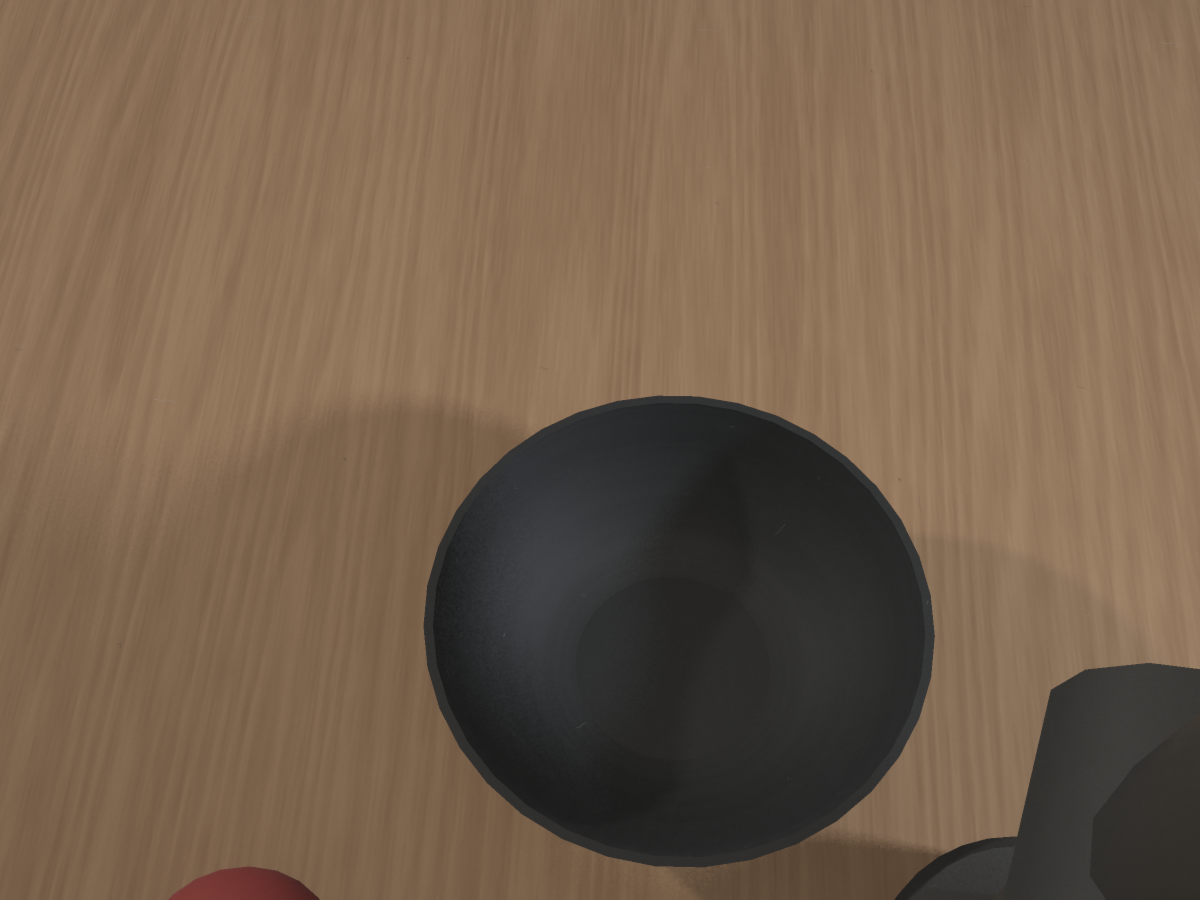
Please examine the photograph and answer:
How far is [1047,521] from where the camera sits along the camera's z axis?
1.723 ft

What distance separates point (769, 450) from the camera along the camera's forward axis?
19.49 inches

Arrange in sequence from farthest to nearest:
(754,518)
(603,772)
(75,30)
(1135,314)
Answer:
(75,30) → (1135,314) → (754,518) → (603,772)

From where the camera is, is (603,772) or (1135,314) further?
(1135,314)

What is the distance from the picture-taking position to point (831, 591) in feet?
1.61

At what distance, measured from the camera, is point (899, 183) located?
0.61 metres

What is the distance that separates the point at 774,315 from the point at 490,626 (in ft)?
0.59

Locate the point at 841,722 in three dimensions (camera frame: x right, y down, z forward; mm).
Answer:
(79, 89, 466)

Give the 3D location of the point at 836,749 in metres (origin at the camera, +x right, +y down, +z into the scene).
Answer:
(0.076, 0.096, 0.459)

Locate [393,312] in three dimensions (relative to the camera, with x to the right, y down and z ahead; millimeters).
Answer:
(-83, -55, 574)

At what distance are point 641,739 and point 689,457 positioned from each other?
100 mm

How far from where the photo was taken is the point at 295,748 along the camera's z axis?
0.48m

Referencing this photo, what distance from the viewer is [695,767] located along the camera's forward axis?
1.557 feet

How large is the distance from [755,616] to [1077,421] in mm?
152

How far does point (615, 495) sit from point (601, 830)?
12.4 cm

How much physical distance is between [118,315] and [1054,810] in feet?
1.37

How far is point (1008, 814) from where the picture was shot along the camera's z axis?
471 mm

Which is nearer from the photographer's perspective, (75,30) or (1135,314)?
(1135,314)

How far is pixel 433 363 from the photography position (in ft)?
1.84

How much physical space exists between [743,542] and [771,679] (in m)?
0.05

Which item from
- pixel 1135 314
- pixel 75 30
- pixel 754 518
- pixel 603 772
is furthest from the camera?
pixel 75 30

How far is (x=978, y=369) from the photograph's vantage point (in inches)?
22.00
